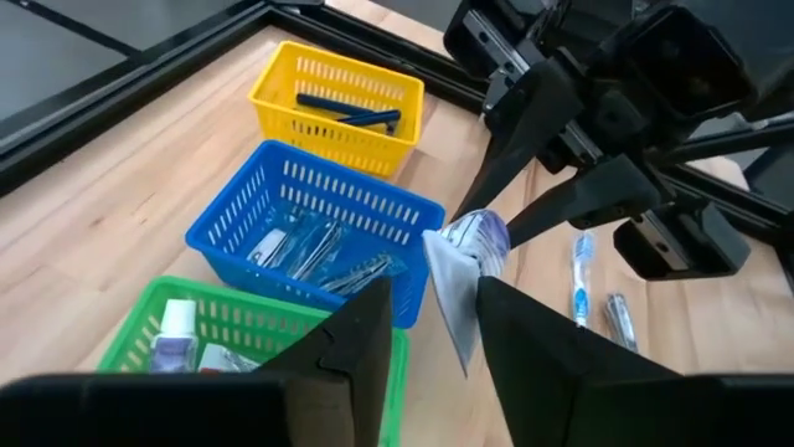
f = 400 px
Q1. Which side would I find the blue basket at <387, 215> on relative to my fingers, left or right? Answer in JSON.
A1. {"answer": "left"}

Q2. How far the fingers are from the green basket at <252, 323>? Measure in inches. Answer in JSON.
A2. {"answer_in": 6.6}

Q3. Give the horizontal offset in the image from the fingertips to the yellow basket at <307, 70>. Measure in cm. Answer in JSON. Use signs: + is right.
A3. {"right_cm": -11.1}

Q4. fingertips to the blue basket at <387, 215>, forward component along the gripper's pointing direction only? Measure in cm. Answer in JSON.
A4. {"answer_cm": 22.0}

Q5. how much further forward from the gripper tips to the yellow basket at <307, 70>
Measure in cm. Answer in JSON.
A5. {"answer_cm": 36.1}

